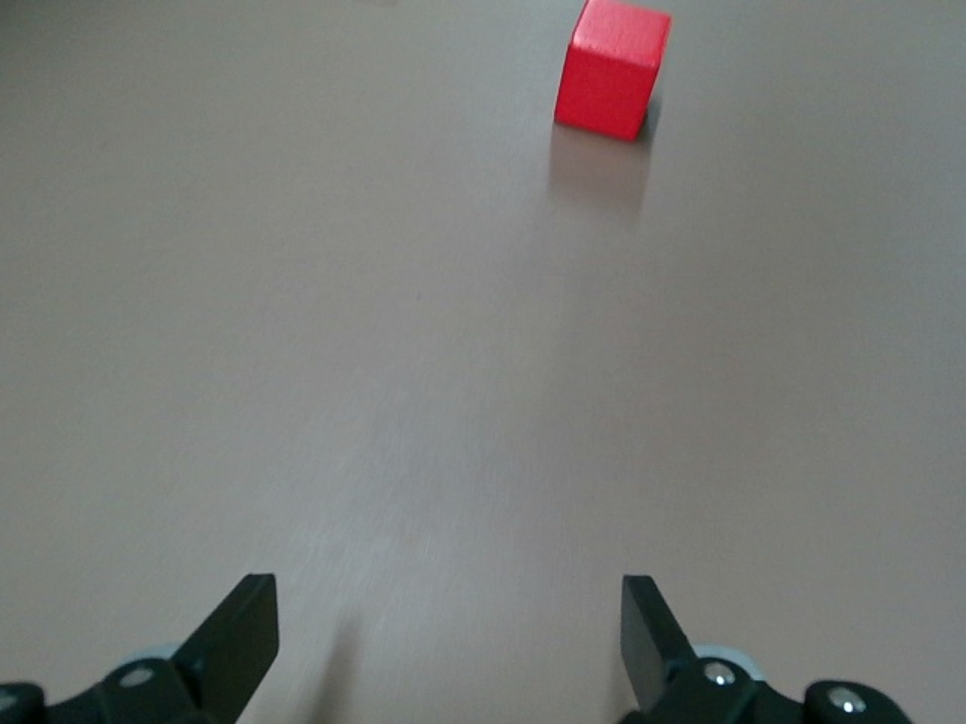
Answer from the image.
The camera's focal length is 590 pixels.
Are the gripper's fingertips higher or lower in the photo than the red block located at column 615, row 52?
Lower
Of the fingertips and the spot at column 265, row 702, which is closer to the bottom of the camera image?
The spot at column 265, row 702
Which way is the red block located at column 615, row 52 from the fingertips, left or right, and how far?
Right: 74 millimeters
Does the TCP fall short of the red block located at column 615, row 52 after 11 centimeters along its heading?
Yes
